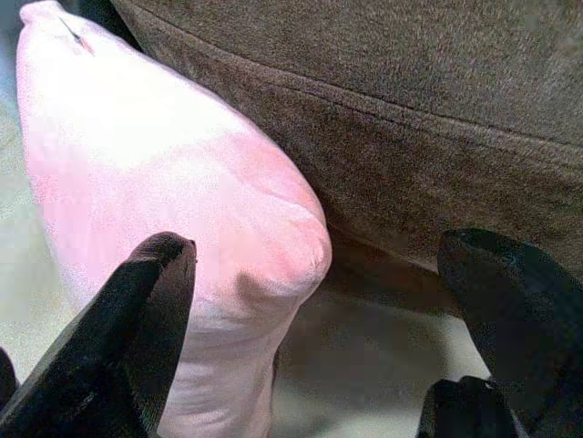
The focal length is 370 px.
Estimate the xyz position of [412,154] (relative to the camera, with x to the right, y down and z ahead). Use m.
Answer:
(0.051, -0.026, 0.155)

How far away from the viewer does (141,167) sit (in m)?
0.17

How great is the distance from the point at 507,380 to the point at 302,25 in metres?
0.14

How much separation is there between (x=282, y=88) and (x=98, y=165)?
10.0cm

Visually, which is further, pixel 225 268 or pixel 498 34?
pixel 225 268

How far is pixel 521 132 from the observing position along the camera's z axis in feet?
0.41

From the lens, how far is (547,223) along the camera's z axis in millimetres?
152

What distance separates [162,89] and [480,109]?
159 millimetres

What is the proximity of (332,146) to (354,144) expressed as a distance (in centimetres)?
1.1

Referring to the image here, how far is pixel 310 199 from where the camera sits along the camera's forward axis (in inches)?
7.15

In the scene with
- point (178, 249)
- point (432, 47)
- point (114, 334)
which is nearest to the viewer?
point (114, 334)

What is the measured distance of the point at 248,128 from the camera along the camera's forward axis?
18.9cm

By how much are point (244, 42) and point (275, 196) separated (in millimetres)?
72

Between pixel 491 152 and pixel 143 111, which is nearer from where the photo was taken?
pixel 491 152

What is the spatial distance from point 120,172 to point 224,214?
5.5 cm

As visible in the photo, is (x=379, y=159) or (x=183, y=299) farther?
(x=379, y=159)

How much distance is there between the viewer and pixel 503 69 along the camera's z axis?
0.12 m

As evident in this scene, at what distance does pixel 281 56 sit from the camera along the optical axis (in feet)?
0.53

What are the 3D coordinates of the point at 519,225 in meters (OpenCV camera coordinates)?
(0.101, 0.004, 0.161)

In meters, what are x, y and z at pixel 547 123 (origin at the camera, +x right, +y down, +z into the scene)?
(0.083, -0.030, 0.118)

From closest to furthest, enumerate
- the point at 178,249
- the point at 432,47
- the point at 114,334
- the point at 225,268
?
the point at 114,334
the point at 178,249
the point at 432,47
the point at 225,268

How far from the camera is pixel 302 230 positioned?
0.558ft

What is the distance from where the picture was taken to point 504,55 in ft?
0.37
